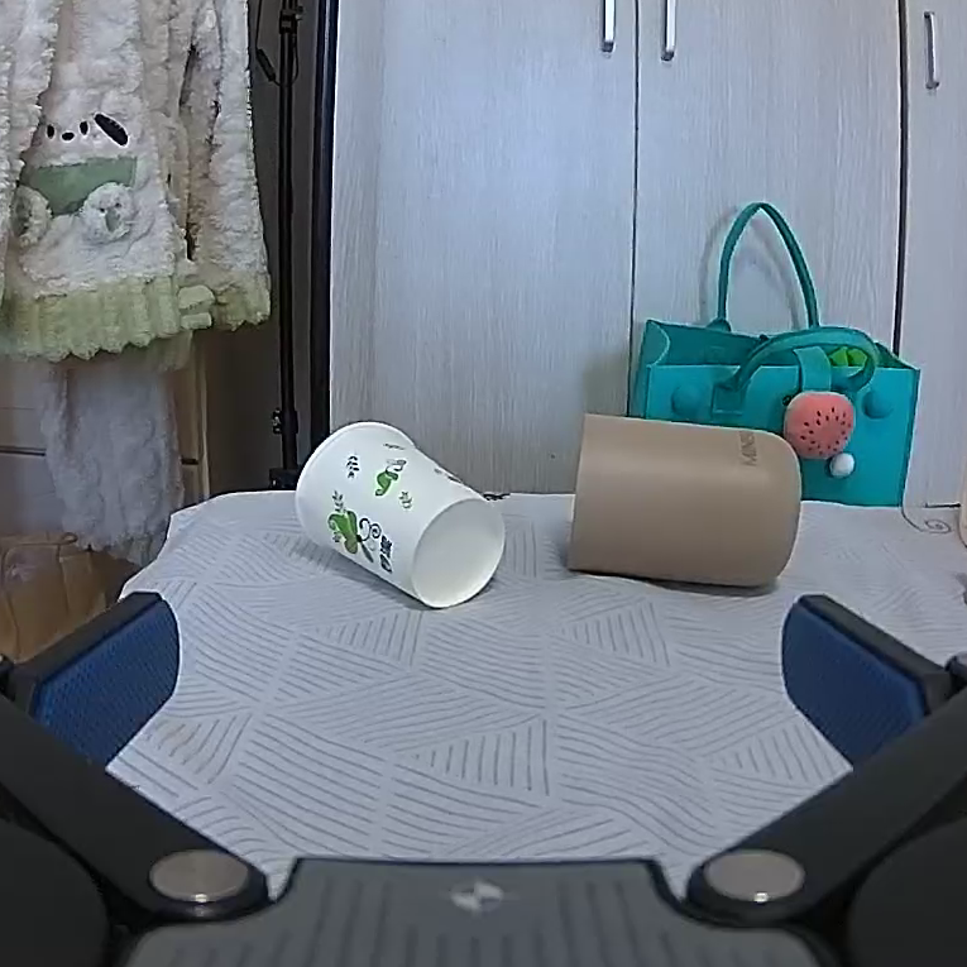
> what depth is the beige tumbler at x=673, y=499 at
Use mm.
417 mm.
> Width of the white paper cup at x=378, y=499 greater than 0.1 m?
No
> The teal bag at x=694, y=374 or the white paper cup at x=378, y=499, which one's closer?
Going with the white paper cup.
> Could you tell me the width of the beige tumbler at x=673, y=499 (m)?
It measures about 0.073 m.
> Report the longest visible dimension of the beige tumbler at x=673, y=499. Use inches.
About 4.1 in, I think.
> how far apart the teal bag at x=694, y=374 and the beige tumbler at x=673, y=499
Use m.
They're about 0.499 m apart.
